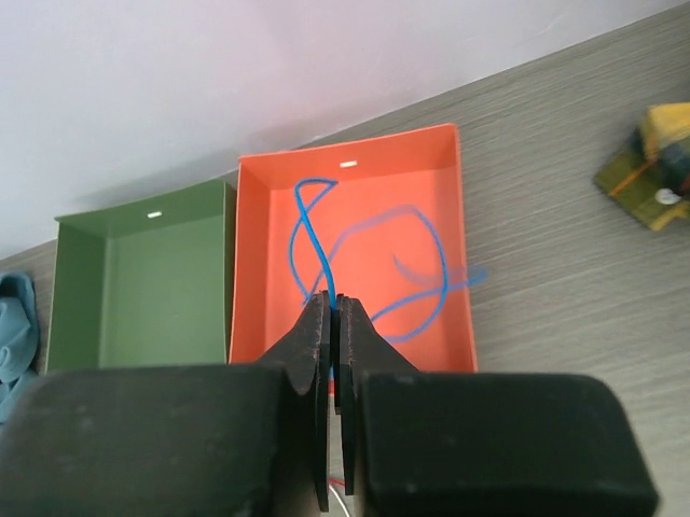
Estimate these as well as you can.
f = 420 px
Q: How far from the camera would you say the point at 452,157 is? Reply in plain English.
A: The distance between the camera and the point at 452,157 comes out to 0.358 m.
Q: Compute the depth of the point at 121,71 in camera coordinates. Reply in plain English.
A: From the lens, the point at 121,71 is about 0.292 m away.
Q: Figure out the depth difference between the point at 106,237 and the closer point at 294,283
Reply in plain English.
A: The additional distance from the camera to the point at 106,237, beyond the point at 294,283, is 0.063 m.
